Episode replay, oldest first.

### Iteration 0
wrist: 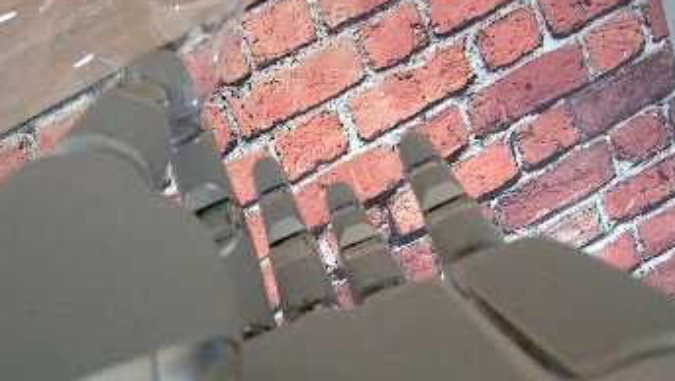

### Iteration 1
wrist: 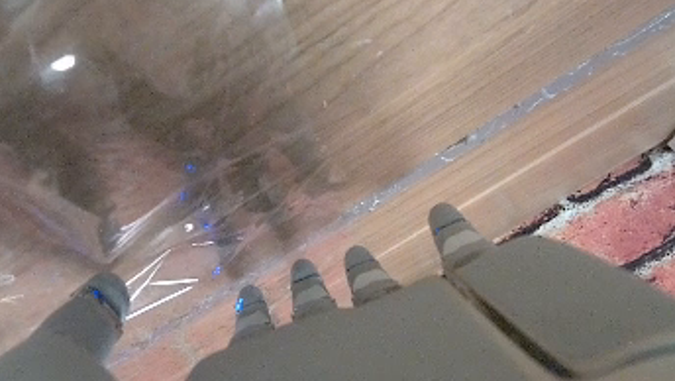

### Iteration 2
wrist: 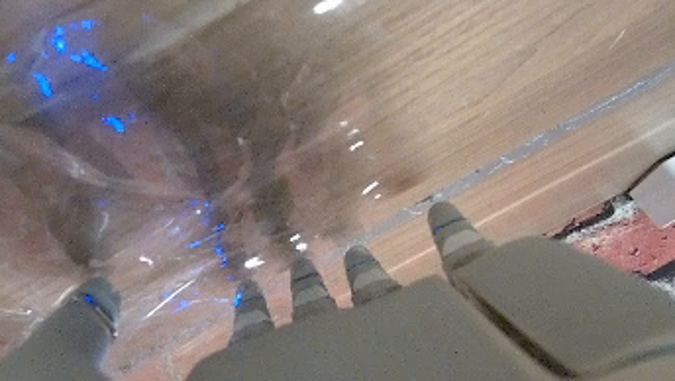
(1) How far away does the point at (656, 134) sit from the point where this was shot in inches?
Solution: 14.5
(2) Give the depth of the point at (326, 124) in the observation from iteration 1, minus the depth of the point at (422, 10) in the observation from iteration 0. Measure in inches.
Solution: -18.0
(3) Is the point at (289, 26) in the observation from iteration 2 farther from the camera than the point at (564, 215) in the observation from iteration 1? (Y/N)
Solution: N.
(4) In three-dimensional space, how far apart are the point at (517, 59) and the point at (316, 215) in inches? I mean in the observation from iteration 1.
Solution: 3.9
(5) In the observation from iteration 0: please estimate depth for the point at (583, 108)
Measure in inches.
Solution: 26.7
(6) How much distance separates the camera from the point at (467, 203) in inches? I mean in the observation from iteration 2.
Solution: 11.4
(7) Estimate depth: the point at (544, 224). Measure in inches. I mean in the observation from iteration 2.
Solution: 18.3
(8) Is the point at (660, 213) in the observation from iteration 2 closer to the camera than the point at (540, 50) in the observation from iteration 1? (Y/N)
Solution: N.
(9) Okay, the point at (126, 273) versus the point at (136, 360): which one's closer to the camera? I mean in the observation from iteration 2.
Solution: point at (126, 273)
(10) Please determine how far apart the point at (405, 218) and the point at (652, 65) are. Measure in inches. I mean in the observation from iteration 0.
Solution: 15.9
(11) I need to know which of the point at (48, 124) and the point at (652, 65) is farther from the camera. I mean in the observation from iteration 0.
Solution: point at (652, 65)
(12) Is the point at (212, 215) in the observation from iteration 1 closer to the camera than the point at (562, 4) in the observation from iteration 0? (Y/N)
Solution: Y.
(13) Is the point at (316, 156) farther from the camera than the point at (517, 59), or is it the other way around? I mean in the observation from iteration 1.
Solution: point at (517, 59)
